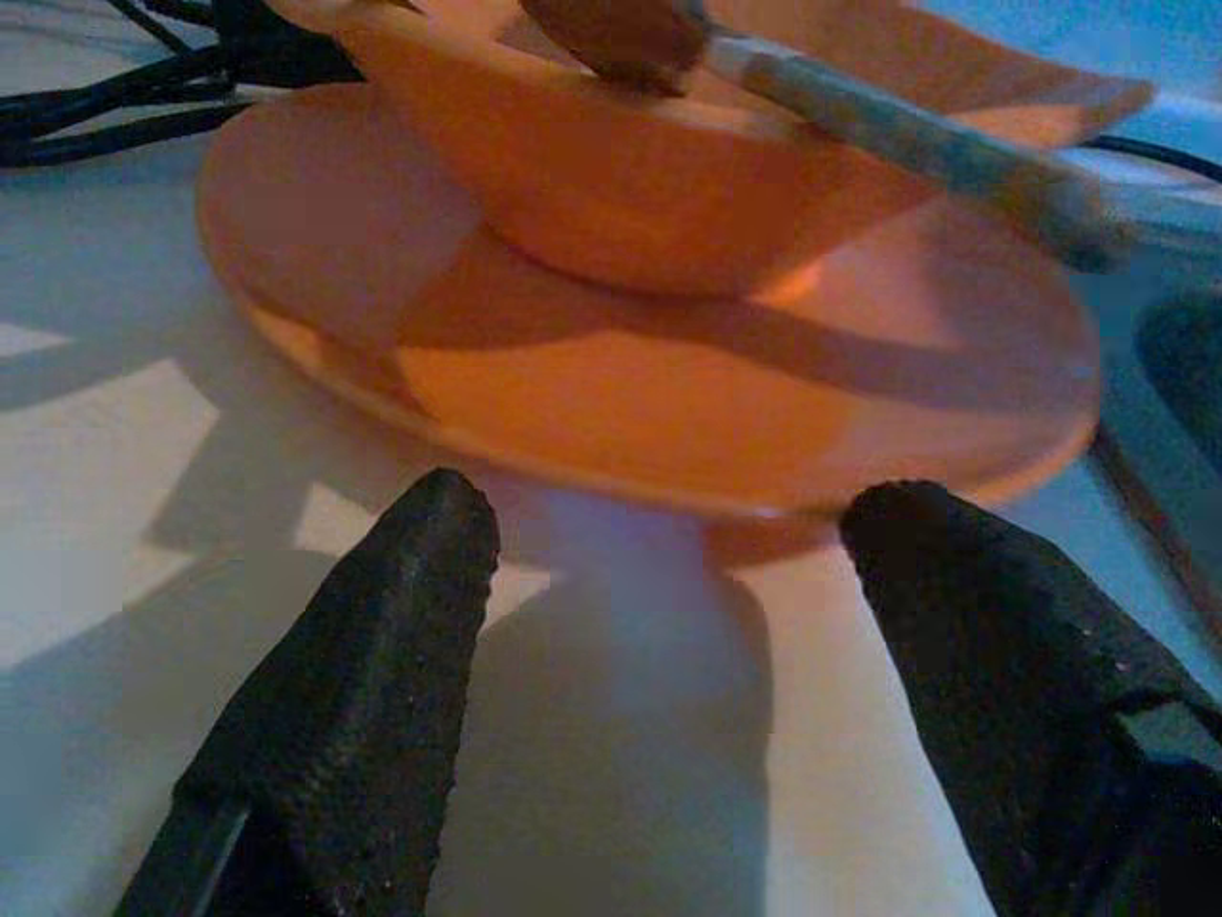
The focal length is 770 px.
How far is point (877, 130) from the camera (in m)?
0.096
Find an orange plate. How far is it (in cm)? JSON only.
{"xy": [936, 354], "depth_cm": 17.1}
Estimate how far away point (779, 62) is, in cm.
11.1
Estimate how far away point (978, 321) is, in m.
0.184
